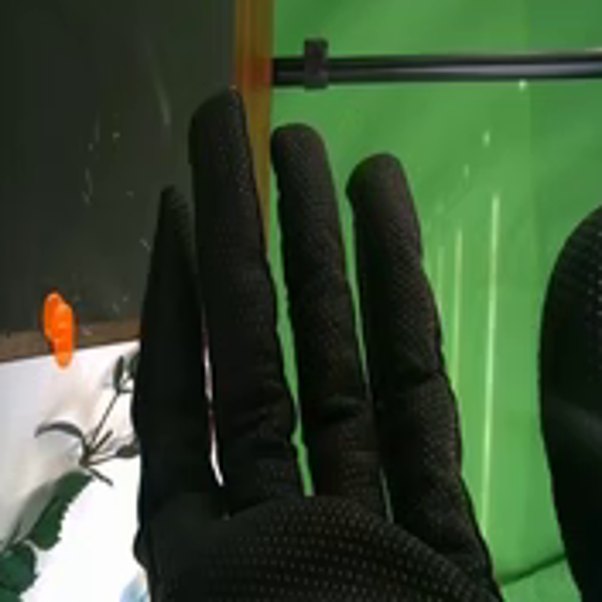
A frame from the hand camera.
Which one is more in the foreground, pixel (590, 186) or pixel (460, 364)?
pixel (590, 186)
Which one is more in the foreground, pixel (176, 128) or pixel (463, 371)?
pixel (176, 128)
If I'm looking through this camera, how far away is pixel (497, 200)?
roughly 1.119m
